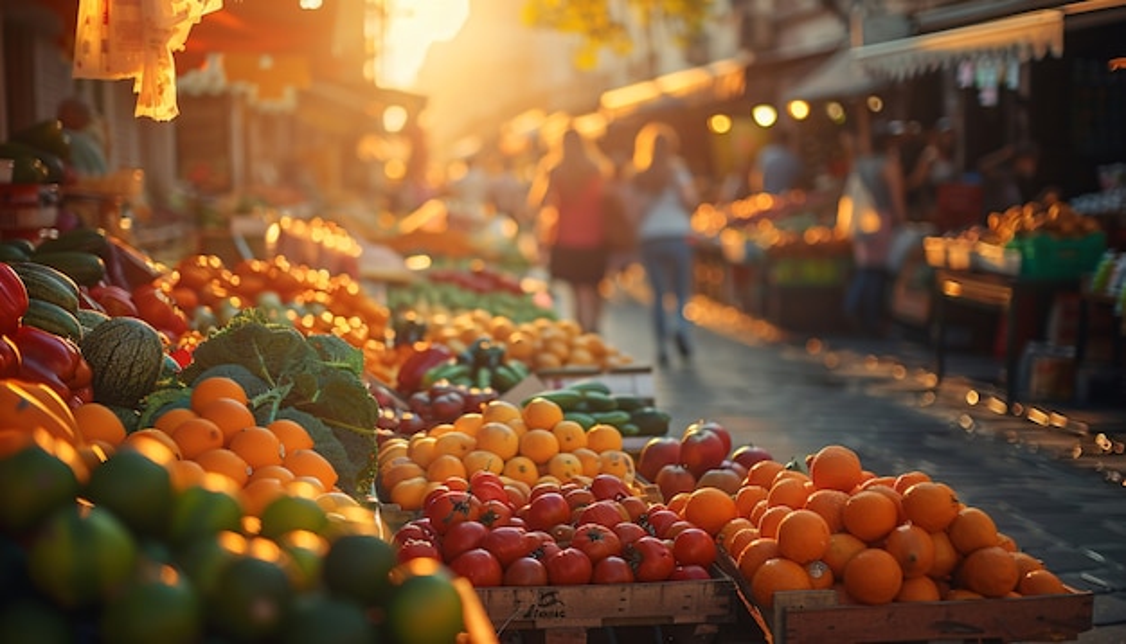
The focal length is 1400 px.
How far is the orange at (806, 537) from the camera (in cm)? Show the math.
Endpoints: (775, 536), (830, 536)
Real size ≈ 18.0 cm
Size in pixels = 830 − 775 = 55 px
Depth = focal length × real size ÷ size in pixels = 1400 × 18.0 ÷ 55 = 458.2 cm
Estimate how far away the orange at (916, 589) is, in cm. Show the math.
Endpoints: (898, 593), (940, 593)
Real size ≈ 13.7 cm
Size in pixels = 940 − 898 = 42 px
Depth = focal length × real size ÷ size in pixels = 1400 × 13.7 ÷ 42 = 456.7 cm
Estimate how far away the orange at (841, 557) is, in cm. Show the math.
Endpoints: (863, 542), (833, 575)
Real size ≈ 14.6 cm
Size in pixels = √((863 − 833)² + (575 − 542)²) = 45 px
Depth = focal length × real size ÷ size in pixels = 1400 × 14.6 ÷ 45 = 454.2 cm
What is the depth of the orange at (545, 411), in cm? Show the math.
Endpoints: (522, 413), (563, 413)
Real size ≈ 18.6 cm
Size in pixels = 563 − 522 = 41 px
Depth = focal length × real size ÷ size in pixels = 1400 × 18.6 ÷ 41 = 635.1 cm
